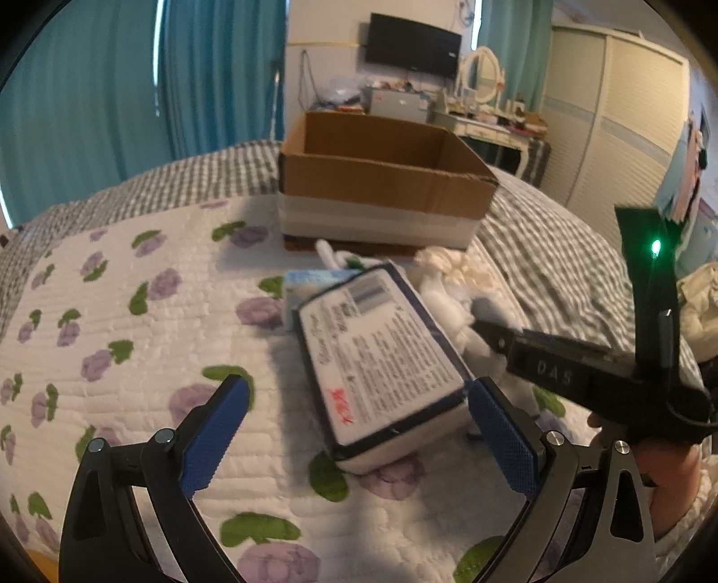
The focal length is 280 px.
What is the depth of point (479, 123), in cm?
149.1
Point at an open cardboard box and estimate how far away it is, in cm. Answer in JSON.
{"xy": [382, 180], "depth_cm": 22.3}
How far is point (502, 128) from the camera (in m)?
1.539
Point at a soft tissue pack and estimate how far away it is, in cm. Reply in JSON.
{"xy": [382, 359], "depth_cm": 13.9}
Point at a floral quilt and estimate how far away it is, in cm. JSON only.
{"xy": [134, 341], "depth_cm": 19.4}
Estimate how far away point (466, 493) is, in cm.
13.4
